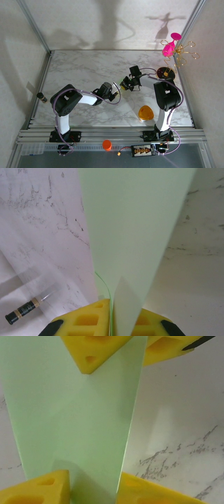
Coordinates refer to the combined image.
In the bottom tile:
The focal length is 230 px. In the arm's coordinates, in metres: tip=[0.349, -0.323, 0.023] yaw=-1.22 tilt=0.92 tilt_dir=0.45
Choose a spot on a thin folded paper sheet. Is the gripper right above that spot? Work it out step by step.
Thin folded paper sheet: at (70, 407)
Spot straight below the gripper: (89, 483)
Error right in the picture ≈ -0.008 m
Error up in the picture ≈ 0.033 m
Picture right, in the arm's axes = (cos(yaw), sin(yaw)) = (cos(-1.22), sin(-1.22)) = (0.344, -0.939)
Picture up, in the arm's axes = (-sin(yaw), cos(yaw)) = (0.939, 0.344)
Move = error right × picture right + error up × picture up = -0.008 × (0.344, -0.939) + 0.033 × (0.939, 0.344) = (0.028, 0.019) m
Target = tip + move = (0.349, -0.323) + (0.028, 0.019) = (0.377, -0.304) m
Distance to move = √(0.028² + 0.019²) = 0.034 m
Lined up (within 0.02 m)? 0.034 ≥ 0.02, so no
